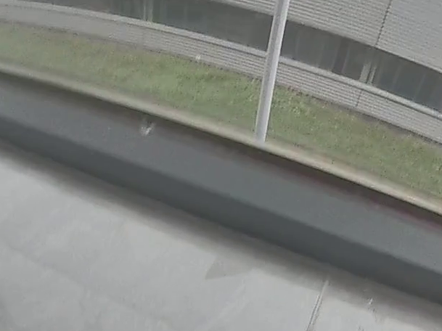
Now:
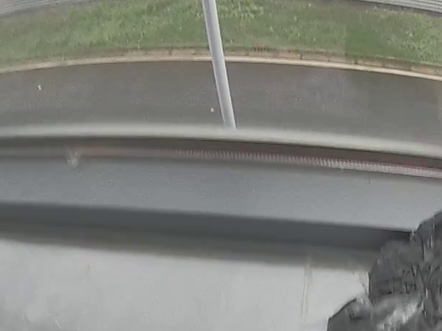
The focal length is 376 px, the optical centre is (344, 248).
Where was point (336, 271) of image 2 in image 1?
[351, 293]
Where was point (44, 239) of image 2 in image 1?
[88, 188]
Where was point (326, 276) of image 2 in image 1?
[342, 294]
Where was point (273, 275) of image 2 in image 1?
[292, 280]
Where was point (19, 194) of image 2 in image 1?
[84, 140]
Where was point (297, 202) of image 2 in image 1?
[332, 221]
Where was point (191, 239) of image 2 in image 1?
[226, 229]
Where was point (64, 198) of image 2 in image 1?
[126, 156]
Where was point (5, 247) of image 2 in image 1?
[48, 182]
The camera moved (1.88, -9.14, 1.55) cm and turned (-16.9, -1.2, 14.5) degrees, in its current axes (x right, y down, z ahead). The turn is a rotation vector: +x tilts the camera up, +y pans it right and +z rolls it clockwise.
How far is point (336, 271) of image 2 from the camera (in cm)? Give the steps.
Same point in image 1: (351, 293)
Lens distortion: small
With the camera's turn undone = (351, 293) rotated by (16.9, 1.2, -14.5) degrees = (356, 178)
Shift in y = 178 - 271 = -93 px
Pixels from centre = 178 - 248 = -70 px
Depth = (focal length * move down - pixels from centre * move ahead) / shift = (376 * (-9.14) - (-70) * 1.55) / (-93) = (-3436.64 - (-108.5)) / (-93) = -3328.14 / (-93) = 35.8 cm
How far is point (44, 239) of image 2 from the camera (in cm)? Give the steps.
Same point in image 1: (88, 188)
Lens distortion: too large to triangulate
Depth: about 33.8 cm
